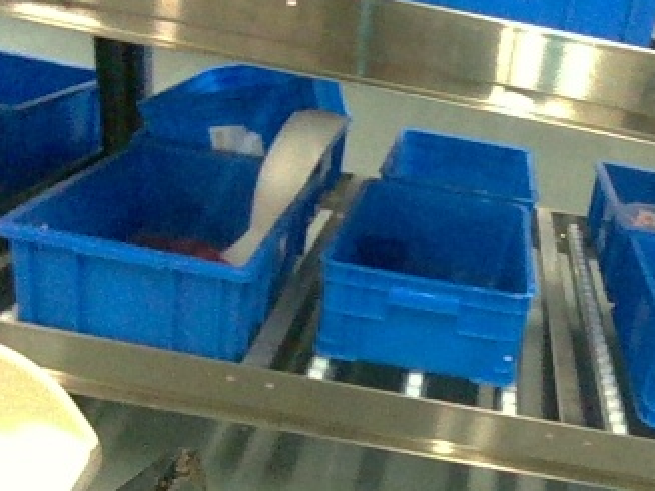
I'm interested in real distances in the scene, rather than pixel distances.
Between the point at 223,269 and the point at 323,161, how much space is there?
495mm

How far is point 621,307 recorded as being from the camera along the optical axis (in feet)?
4.718

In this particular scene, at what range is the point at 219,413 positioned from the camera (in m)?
1.229

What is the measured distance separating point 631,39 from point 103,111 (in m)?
1.352

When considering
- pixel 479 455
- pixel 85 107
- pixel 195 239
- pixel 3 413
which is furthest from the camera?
pixel 85 107

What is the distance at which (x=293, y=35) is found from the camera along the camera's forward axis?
91.7 centimetres

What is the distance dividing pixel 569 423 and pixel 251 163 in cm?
80.0

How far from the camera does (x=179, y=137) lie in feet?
5.633

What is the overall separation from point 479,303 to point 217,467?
0.657m

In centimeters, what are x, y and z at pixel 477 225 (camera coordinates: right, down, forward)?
(30.2, -4.0, 158.6)

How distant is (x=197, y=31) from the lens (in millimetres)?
941

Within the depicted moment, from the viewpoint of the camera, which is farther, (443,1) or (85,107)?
(85,107)

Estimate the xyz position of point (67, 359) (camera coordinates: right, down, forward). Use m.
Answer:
(-0.378, 0.172, 1.257)

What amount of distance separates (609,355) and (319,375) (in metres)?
0.543

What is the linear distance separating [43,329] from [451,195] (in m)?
0.761

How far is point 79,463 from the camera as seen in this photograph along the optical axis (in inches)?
9.77

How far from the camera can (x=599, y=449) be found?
3.670 feet

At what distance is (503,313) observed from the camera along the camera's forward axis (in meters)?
1.170

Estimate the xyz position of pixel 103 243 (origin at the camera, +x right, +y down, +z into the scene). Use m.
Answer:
(-0.303, -0.001, 1.176)

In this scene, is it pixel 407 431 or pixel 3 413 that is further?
pixel 407 431

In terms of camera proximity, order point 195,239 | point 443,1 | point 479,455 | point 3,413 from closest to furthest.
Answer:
point 3,413, point 443,1, point 479,455, point 195,239

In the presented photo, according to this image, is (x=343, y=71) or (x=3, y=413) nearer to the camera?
(x=3, y=413)

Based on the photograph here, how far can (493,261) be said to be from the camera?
1.608 meters
